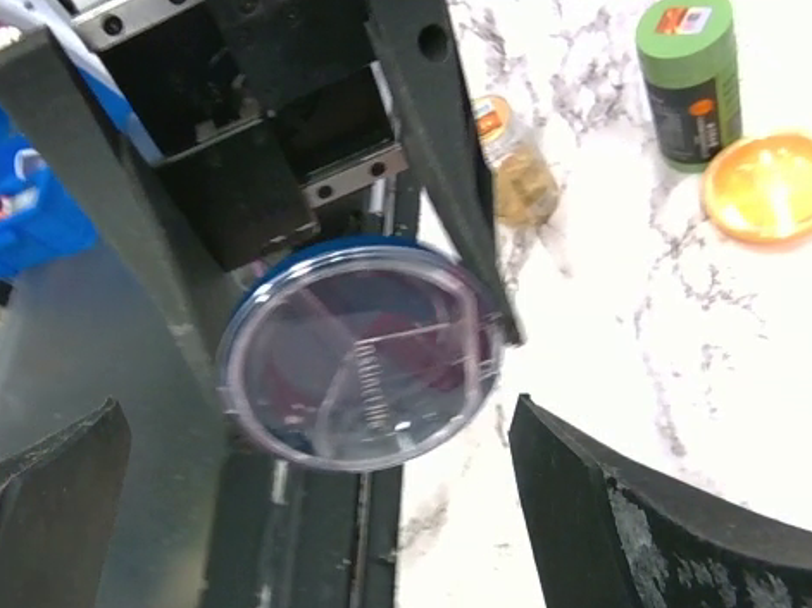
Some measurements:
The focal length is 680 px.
distance left right from fingers to the small orange round dish at x=774, y=186, in m?
The lateral move that lines the hand up with the small orange round dish at x=774, y=186 is 0.265 m right.

Relative to the gripper, how far over to the left or right is the green cylindrical jar at x=687, y=43, in m?
Compared with the fingertips, the green cylindrical jar at x=687, y=43 sits off to the side by 0.192 m right.

If the gripper moves 0.4 m in the direction it points, is it still short of the small orange round dish at x=774, y=186, or not? Write 1 for yes and 0 for no.
0

